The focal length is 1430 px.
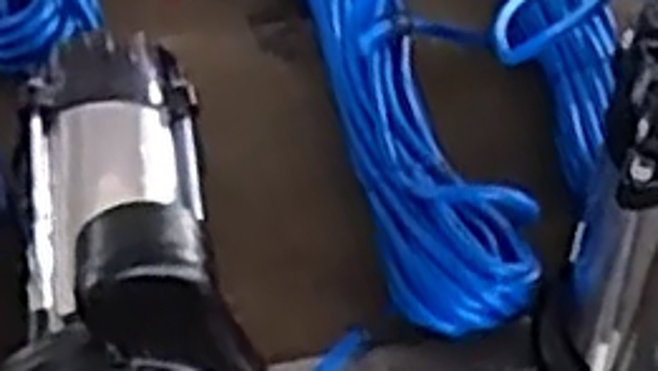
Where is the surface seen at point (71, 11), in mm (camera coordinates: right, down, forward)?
(-149, -101, 847)

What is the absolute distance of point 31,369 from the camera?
61.1 cm

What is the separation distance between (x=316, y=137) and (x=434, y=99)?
0.448 ft

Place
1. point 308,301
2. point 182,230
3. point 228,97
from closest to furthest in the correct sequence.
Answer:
point 182,230
point 308,301
point 228,97

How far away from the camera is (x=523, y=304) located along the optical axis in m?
0.721

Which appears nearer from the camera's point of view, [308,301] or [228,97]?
[308,301]

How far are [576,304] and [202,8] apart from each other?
34.2 cm

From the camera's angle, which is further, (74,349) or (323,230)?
(323,230)

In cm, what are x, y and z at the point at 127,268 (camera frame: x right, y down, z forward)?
(-7.9, 3.3, 57.1)

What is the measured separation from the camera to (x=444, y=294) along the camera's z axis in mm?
723

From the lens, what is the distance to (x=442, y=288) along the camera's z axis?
2.377ft

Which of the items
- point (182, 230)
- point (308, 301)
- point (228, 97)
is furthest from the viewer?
point (228, 97)

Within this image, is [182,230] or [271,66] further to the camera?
[271,66]

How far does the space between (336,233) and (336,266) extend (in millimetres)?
23

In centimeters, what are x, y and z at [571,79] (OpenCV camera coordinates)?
(14.0, -6.1, 82.0)

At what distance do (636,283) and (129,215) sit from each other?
0.742 feet

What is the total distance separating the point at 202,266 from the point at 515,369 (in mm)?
217

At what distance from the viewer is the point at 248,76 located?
0.870 meters

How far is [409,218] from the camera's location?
73.9 centimetres

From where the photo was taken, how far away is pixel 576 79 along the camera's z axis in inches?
32.10

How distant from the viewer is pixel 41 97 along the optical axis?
2.403ft

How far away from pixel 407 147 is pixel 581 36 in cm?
12.1

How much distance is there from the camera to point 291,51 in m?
0.887
